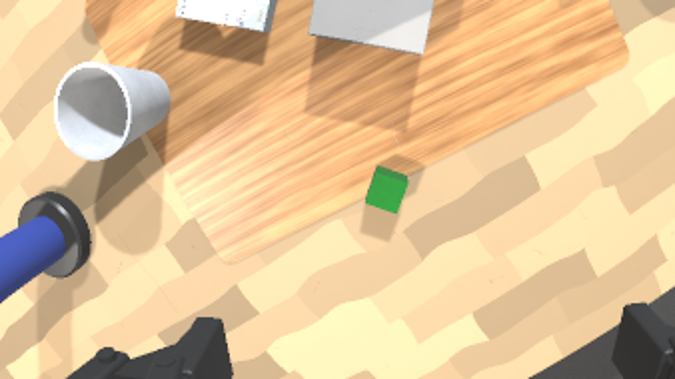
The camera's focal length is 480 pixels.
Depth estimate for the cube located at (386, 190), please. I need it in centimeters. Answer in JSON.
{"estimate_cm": 37.9}

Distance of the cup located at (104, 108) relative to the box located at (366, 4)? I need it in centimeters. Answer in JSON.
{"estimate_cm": 23.8}

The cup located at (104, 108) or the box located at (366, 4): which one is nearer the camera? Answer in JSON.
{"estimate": "box"}

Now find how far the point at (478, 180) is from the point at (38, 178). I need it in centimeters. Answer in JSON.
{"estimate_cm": 43.9}

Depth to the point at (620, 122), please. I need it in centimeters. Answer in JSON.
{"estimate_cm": 37.0}

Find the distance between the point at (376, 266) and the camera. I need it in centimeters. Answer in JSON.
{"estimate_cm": 42.9}

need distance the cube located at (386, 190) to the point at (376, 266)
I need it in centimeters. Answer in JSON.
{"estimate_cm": 8.5}

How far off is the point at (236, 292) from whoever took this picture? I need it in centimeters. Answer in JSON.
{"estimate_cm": 45.2}

